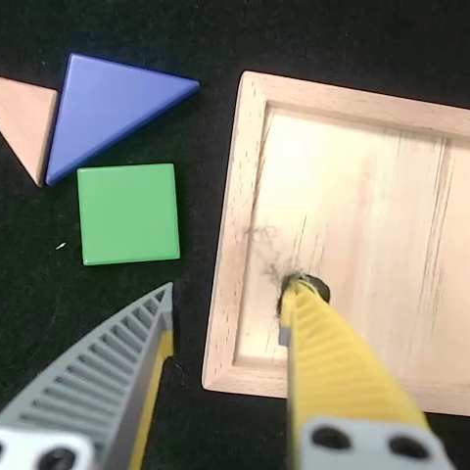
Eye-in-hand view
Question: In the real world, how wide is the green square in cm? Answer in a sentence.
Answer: The real width of the green square is roughly 3.5 centimeters.

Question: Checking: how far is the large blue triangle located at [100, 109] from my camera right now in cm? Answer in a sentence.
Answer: Seen from the camera, the large blue triangle located at [100, 109] lies at a depth of 16.1 centimeters.

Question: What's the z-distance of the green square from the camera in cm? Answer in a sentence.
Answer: From the lens, the green square is about 16.1 centimeters away.

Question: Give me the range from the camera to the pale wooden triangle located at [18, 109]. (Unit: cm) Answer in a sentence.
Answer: The pale wooden triangle located at [18, 109] appears at a camera distance of 16.1 centimeters.

